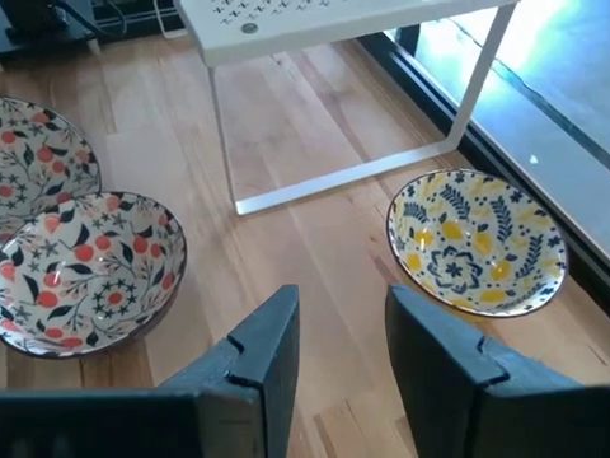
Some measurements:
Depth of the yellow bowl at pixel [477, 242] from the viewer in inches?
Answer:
12.7 inches.
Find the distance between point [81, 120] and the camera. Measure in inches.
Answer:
16.6 inches.
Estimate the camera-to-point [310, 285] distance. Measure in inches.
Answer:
12.4 inches.
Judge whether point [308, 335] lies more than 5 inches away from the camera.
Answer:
Yes.
